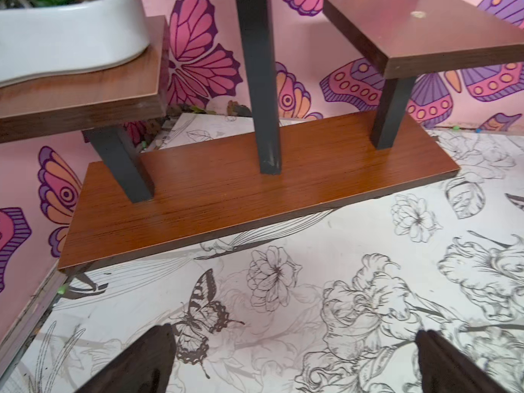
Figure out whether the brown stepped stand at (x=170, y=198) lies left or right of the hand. left
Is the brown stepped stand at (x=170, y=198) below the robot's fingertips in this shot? no
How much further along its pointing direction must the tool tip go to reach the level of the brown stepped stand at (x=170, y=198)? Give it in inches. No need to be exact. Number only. 8
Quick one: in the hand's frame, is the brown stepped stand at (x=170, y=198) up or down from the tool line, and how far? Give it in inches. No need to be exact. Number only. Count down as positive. 2
